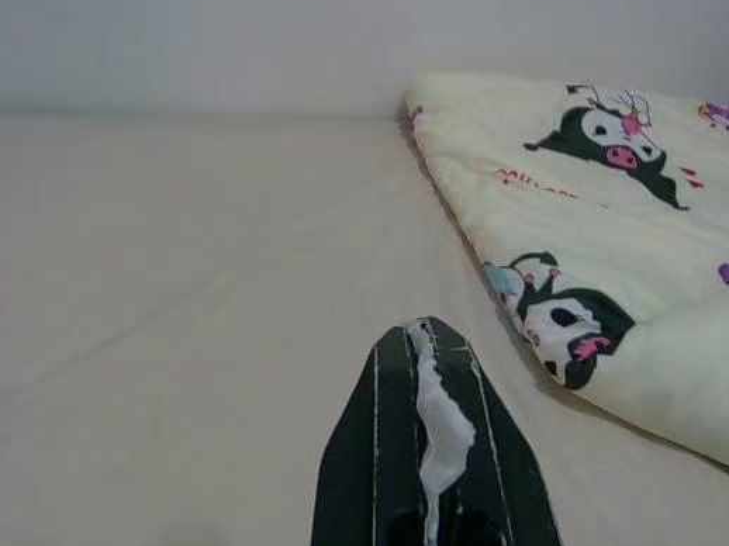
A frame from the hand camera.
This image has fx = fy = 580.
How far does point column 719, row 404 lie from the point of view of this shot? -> About 455 mm from the camera.
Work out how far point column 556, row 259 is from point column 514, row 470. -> I'd say 523 mm.
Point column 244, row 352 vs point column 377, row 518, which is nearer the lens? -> The nearer one is point column 377, row 518.
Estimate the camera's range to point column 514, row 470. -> 71 mm, roughly.
